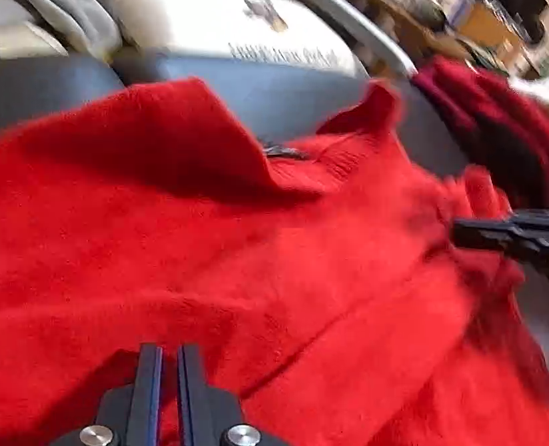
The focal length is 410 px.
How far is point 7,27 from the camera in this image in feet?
1.28

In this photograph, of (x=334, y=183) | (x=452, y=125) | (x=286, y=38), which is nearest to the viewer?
(x=334, y=183)

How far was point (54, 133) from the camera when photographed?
0.503 ft

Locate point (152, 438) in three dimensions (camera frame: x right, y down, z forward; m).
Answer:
(-0.023, 0.044, 0.072)

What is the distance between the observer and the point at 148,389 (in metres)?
0.09

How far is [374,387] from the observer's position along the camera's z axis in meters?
0.17

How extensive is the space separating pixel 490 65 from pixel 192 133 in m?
1.94

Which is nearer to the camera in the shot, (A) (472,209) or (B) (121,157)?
(B) (121,157)

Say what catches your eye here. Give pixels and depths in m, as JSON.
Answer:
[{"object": "fuzzy red sweater", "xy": [177, 248], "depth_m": 0.171}]

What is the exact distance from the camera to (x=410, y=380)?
18.9 centimetres

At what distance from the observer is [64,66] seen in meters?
0.26

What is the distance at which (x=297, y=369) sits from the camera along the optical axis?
156 millimetres

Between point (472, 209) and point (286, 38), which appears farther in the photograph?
point (286, 38)

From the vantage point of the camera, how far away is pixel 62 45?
19.11 inches

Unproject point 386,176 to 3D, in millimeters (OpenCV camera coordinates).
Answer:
(83, -34, 294)

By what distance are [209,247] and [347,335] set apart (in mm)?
75

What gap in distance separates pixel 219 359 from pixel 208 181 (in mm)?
93

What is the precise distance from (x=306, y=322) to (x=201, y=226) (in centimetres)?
6.4
